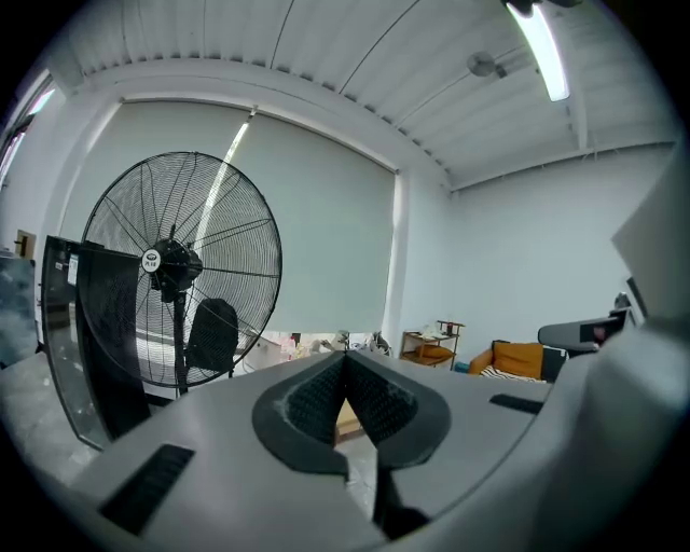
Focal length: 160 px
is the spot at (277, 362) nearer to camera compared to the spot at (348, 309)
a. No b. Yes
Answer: b
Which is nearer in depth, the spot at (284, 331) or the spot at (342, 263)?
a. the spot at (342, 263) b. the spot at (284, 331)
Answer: b
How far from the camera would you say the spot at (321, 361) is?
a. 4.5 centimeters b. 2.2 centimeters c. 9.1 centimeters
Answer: c
